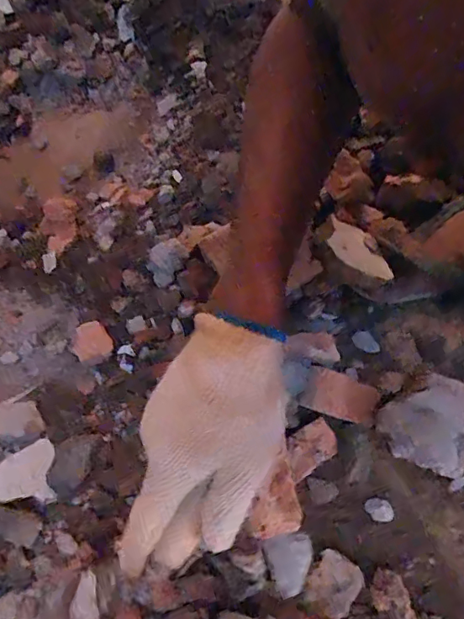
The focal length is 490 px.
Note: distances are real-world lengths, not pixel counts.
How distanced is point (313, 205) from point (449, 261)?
0.16 m

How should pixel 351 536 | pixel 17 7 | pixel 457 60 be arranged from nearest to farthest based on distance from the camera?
1. pixel 351 536
2. pixel 457 60
3. pixel 17 7

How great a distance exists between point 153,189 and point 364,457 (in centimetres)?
37.6

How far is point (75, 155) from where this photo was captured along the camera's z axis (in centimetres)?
64.7

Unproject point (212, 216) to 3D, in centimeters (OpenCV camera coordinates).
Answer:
(-2.0, -9.6, 52.0)

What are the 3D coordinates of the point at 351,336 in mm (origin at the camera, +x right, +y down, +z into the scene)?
(132, 31, 541)

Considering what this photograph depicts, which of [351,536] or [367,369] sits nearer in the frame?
[351,536]

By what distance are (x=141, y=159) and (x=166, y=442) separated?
0.43m

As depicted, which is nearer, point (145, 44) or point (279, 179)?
point (279, 179)

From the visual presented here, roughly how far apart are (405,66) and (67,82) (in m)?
0.41

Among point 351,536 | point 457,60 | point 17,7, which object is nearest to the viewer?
point 351,536

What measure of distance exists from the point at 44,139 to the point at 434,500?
2.053 feet

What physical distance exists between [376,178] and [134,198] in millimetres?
277

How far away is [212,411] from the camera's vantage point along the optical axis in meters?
0.29

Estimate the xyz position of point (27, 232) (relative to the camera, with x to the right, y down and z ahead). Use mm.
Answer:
(-242, -90, 590)

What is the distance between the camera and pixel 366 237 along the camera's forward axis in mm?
529

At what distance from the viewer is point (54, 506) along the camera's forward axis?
1.500 ft

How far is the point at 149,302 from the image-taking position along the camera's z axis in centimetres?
50.2

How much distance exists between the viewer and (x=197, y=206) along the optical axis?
533mm

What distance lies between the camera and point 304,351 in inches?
19.35

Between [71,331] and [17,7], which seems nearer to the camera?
[71,331]

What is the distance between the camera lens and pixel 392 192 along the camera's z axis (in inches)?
22.14

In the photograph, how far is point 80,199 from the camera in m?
0.61
